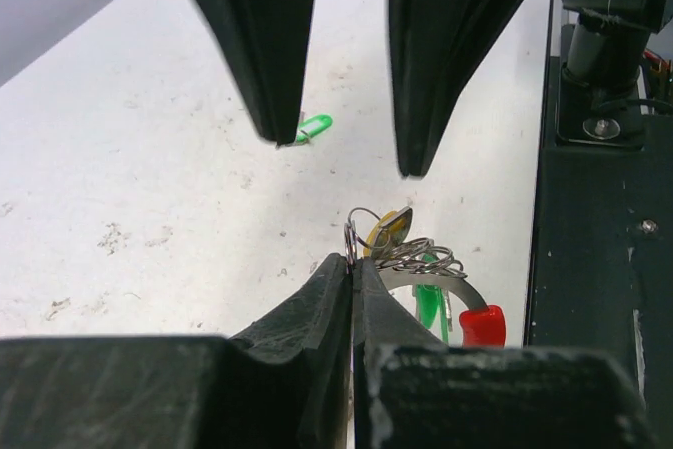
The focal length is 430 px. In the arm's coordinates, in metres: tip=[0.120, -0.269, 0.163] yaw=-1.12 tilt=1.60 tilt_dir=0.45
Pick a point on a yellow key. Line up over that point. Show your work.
Yellow key: at (390, 227)
Spot straight below the gripper: (388, 405)
Gap right in the picture ≈ 0.014 m
Gap up in the picture ≈ 0.017 m
Picture right, in the arm's axes = (cos(yaw), sin(yaw)) = (cos(-1.12), sin(-1.12)) = (0.436, -0.900)
Picture up, in the arm's axes = (-sin(yaw), cos(yaw)) = (0.900, 0.436)
Move = gap right × picture right + gap up × picture up = 0.014 × (0.436, -0.900) + 0.017 × (0.900, 0.436) = (0.021, -0.005) m
Goal = tip + move = (0.120, -0.269) + (0.021, -0.005) = (0.141, -0.274) m
Distance to move = √(0.021² + (-0.005)²) = 0.022 m
Lined up before the move (within 0.02 m)? 0.022 ≥ 0.02, so no
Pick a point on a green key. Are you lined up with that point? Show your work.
Green key: at (430, 304)
Spot straight below the gripper: (388, 405)
Gap right in the picture ≈ 0.026 m
Gap up in the picture ≈ 0.004 m
Picture right, in the arm's axes = (cos(yaw), sin(yaw)) = (cos(-1.12), sin(-1.12)) = (0.436, -0.900)
Picture up, in the arm's axes = (-sin(yaw), cos(yaw)) = (0.900, 0.436)
Move = gap right × picture right + gap up × picture up = 0.026 × (0.436, -0.900) + 0.004 × (0.900, 0.436) = (0.015, -0.022) m
Goal = tip + move = (0.120, -0.269) + (0.015, -0.022) = (0.135, -0.291) m
Distance to move = √(0.015² + (-0.022)²) = 0.027 m
Lined up (within 0.02 m)? 0.027 ≥ 0.02, so no
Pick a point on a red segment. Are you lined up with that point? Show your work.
Red segment: at (481, 323)
Spot straight below the gripper: (388, 405)
Gap right in the picture ≈ 0.046 m
Gap up in the picture ≈ -0.006 m (measured in the arm's xy plane; from this camera angle, the point appears above the landing spot)
Picture right, in the arm's axes = (cos(yaw), sin(yaw)) = (cos(-1.12), sin(-1.12)) = (0.436, -0.900)
Picture up, in the arm's axes = (-sin(yaw), cos(yaw)) = (0.900, 0.436)
Move = gap right × picture right + gap up × picture up = 0.046 × (0.436, -0.900) + (-0.006) × (0.900, 0.436) = (0.015, -0.044) m
Goal = tip + move = (0.120, -0.269) + (0.015, -0.044) = (0.135, -0.313) m
Distance to move = √(0.015² + (-0.044)²) = 0.046 m
Lined up (within 0.02 m)? 0.046 ≥ 0.02, so no
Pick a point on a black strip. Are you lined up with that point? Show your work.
Black strip: at (636, 300)
Spot straight below the gripper: (388, 405)
Gap right in the picture ≈ 0.166 m
Gap up in the picture ≈ 0.061 m
Picture right, in the arm's axes = (cos(yaw), sin(yaw)) = (cos(-1.12), sin(-1.12)) = (0.436, -0.900)
Picture up, in the arm's axes = (-sin(yaw), cos(yaw)) = (0.900, 0.436)
Move = gap right × picture right + gap up × picture up = 0.166 × (0.436, -0.900) + 0.061 × (0.900, 0.436) = (0.127, -0.123) m
Goal = tip + move = (0.120, -0.269) + (0.127, -0.123) = (0.247, -0.392) m
Distance to move = √(0.127² + (-0.123)²) = 0.177 m
Lined up (within 0.02 m)? 0.177 ≥ 0.02, so no
